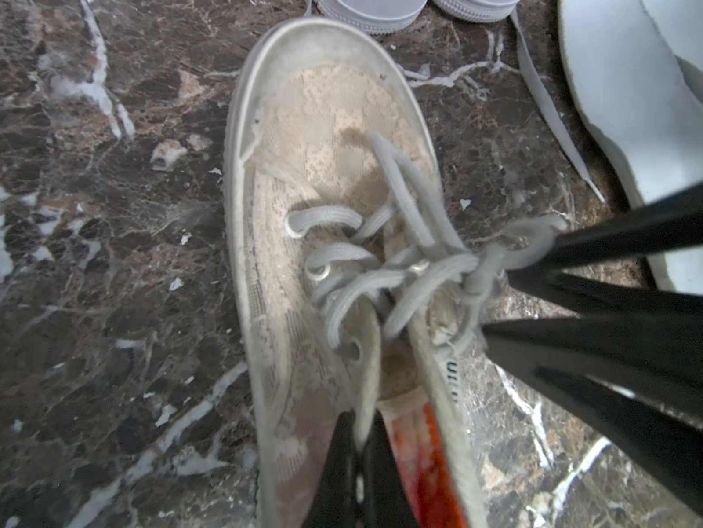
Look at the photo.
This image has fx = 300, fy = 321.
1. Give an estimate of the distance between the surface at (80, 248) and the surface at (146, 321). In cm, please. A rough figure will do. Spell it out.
four centimetres
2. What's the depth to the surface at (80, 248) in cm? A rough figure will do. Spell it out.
thirteen centimetres
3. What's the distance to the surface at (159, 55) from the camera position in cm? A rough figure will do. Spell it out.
fifteen centimetres
